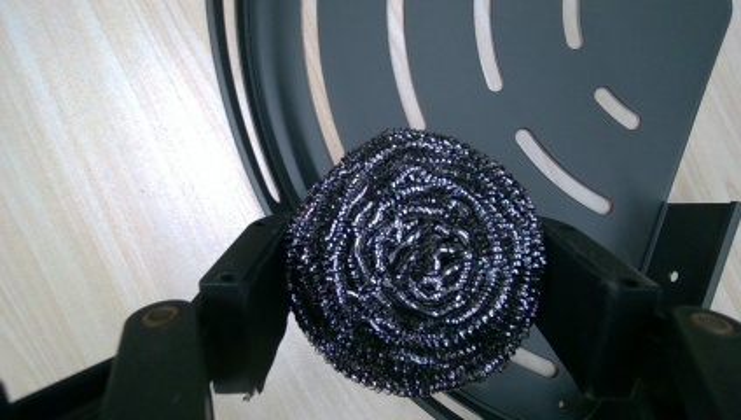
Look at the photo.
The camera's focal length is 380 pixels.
Vertical direction of the round steel-wool scourer at (x=418, y=258) from the dark matt slotted metal tray at (x=647, y=55) in the frame: down
The horizontal direction the round steel-wool scourer at (x=418, y=258) must move in the image to reach the dark matt slotted metal tray at (x=647, y=55) is right.
Pushing the round steel-wool scourer at (x=418, y=258) to the dark matt slotted metal tray at (x=647, y=55) moves it, in depth from the camera, farther
